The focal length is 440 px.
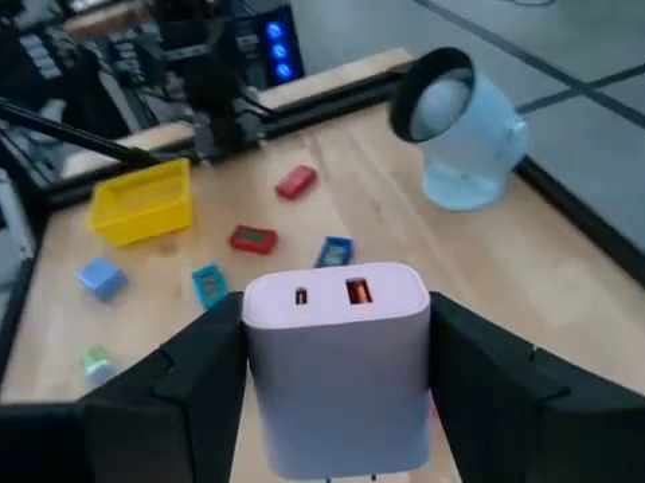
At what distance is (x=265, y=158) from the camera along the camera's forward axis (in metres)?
0.744

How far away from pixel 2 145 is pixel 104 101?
5.224 ft

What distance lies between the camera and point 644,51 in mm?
2302

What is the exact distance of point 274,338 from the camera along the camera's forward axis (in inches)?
3.42

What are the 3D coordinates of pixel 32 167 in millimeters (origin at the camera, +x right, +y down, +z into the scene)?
(-552, -142, 793)

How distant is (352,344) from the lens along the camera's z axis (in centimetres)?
8.8

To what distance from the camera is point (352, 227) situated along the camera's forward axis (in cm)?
58.8

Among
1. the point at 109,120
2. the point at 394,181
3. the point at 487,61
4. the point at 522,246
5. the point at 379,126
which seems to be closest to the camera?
the point at 522,246

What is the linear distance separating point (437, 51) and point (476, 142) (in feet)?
0.366

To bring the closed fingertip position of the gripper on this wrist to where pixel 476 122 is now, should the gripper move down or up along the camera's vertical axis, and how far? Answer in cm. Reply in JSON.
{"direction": "up", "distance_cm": 14.2}

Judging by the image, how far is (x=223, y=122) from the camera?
0.735m

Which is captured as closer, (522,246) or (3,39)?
(522,246)

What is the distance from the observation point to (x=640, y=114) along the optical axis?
6.467 feet

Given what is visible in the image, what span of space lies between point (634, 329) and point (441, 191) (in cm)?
26.3

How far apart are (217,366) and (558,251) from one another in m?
0.515

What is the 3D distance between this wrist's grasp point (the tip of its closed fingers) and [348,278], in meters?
0.014

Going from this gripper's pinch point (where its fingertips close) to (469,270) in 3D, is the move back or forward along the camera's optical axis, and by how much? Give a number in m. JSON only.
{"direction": "forward", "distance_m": 0.397}

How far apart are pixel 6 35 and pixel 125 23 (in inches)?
20.79

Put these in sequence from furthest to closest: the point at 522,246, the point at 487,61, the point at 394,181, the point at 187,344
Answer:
the point at 487,61 → the point at 394,181 → the point at 522,246 → the point at 187,344

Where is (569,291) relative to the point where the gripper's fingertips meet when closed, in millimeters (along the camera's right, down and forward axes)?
(251, 34, 355)

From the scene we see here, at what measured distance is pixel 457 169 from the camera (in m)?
0.543

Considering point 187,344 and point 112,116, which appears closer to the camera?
point 187,344

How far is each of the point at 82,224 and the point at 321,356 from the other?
744mm

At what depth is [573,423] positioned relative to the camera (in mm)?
56

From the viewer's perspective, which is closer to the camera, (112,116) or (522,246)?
(522,246)

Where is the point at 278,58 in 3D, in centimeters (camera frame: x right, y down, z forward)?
(-25.7, -106.7, 251.5)

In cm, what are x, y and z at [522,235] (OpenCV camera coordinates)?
(23.5, -0.7, 52.7)
